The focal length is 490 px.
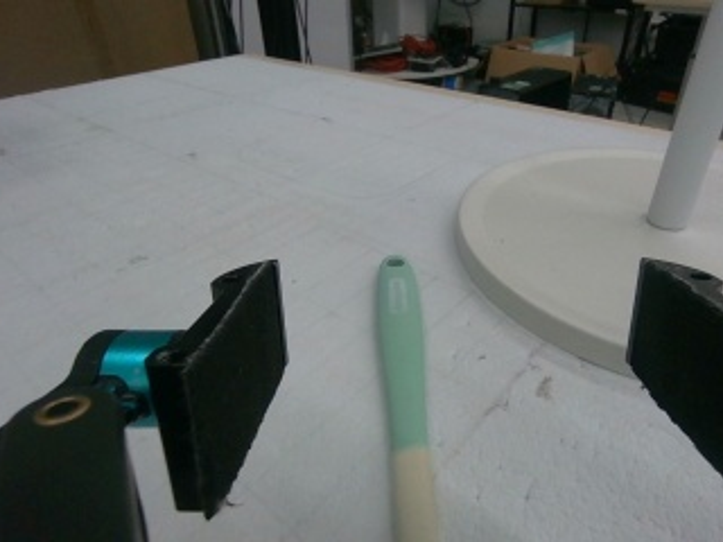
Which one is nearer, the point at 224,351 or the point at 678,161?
the point at 224,351

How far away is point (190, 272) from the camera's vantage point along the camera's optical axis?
242mm

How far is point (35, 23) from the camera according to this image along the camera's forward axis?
4.857 ft

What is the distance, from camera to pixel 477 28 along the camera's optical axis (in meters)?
3.059

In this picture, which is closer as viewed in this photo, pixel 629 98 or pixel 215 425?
pixel 215 425

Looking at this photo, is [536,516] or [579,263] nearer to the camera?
[536,516]

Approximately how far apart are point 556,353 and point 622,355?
23 millimetres

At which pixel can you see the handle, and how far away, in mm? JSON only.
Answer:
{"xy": [403, 339], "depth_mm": 186}

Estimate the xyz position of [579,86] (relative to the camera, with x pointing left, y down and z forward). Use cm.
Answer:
(-77.5, -65.5, 167.3)

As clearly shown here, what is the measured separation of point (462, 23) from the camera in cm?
308.7

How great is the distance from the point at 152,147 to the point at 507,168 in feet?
0.879

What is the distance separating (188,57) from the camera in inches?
76.22

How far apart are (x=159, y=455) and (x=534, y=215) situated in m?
0.197

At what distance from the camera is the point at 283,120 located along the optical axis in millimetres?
433

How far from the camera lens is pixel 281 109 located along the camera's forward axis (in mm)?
464

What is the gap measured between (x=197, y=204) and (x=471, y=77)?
2911mm

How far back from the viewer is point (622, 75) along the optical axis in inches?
92.86

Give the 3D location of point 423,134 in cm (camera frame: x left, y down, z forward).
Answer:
(-5.0, -10.9, 39.0)
